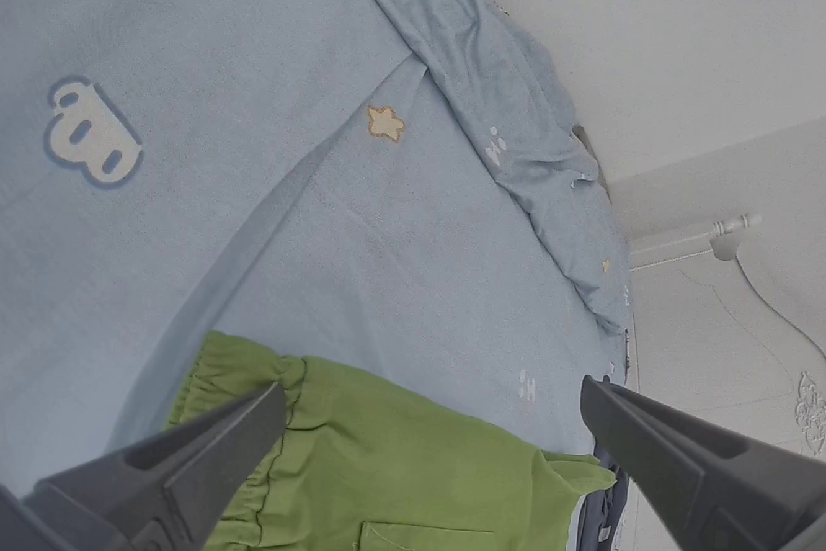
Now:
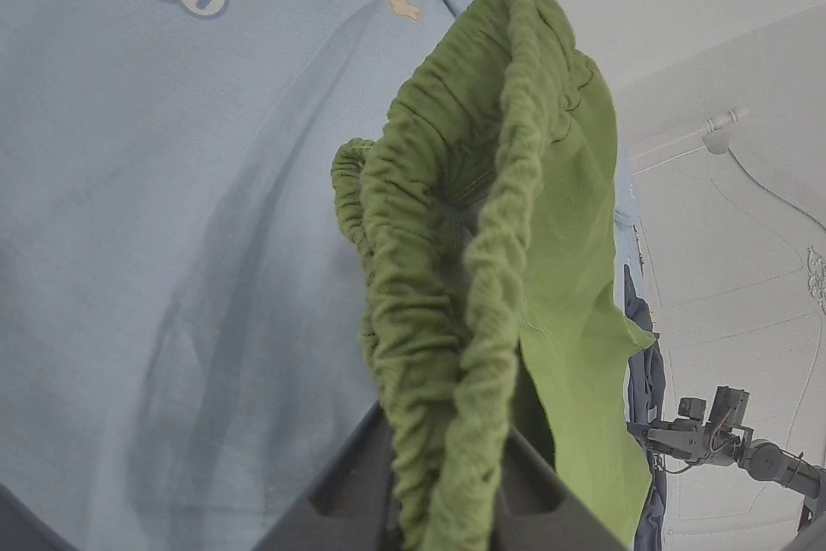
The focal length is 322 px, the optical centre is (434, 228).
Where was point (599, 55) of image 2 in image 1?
[618, 141]
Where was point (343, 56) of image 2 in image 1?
[277, 215]
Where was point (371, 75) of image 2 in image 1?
[311, 234]
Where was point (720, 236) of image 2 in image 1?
[714, 348]
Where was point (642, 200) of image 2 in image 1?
[639, 299]
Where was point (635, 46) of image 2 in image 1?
[655, 137]
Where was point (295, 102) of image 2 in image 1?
[199, 295]
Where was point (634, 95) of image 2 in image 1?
[647, 185]
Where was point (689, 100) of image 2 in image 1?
[702, 198]
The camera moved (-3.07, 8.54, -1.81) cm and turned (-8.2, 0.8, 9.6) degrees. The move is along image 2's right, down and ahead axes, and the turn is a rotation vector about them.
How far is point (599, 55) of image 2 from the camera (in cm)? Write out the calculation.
Same point in image 1: (618, 141)
Lens distortion: too large to triangulate
Depth ≈ 131.6 cm
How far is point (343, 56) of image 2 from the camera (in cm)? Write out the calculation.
Same point in image 1: (277, 215)
Lens distortion: too large to triangulate
Depth ≈ 17.0 cm
